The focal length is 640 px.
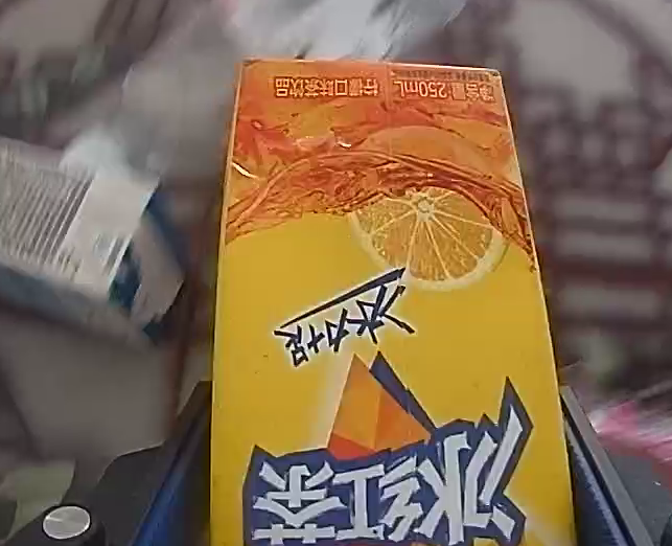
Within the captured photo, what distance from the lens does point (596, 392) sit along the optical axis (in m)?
0.211

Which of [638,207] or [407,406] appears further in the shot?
[638,207]

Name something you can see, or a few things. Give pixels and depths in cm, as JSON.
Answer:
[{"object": "yellow tea carton", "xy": [390, 426], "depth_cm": 9.6}]

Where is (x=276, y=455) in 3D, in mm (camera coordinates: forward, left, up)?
(94, 9, -27)

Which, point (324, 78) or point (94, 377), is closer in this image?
point (324, 78)

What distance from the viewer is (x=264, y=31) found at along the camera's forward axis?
21.2 centimetres

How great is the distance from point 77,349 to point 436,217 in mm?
155

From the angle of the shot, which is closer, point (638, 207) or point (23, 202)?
point (23, 202)

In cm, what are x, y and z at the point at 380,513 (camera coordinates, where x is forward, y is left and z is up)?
(9.0, -0.6, -3.5)

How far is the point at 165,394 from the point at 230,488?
12.6cm

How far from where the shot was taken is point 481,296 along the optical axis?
0.354 feet

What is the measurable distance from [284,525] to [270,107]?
79 mm

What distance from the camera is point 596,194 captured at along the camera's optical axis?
9.62 inches

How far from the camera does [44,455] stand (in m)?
0.200

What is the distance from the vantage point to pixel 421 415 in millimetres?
97

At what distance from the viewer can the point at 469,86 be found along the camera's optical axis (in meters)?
0.130

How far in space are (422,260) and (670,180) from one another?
0.192 meters

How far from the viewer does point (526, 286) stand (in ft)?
0.358
